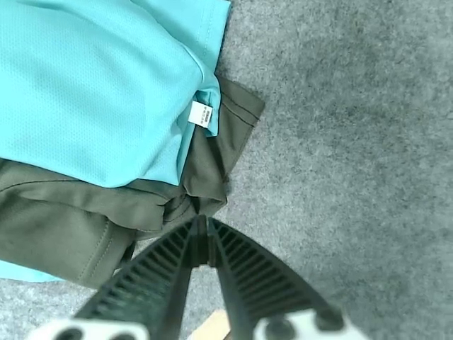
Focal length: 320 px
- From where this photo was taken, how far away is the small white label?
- 19.4 cm
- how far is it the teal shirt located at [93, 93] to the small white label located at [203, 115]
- 6.2 cm
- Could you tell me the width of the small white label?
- 1.3 cm
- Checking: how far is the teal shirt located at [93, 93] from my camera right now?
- 16.9 cm
